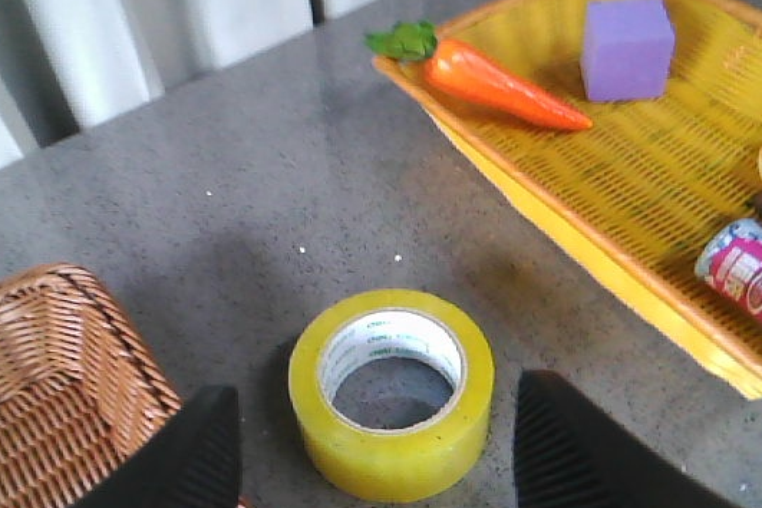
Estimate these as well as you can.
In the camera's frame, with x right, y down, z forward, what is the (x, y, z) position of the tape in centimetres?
(-0.3, 11.1, 35.3)

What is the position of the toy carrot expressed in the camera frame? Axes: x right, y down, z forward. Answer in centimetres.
(4.9, -13.1, 53.4)

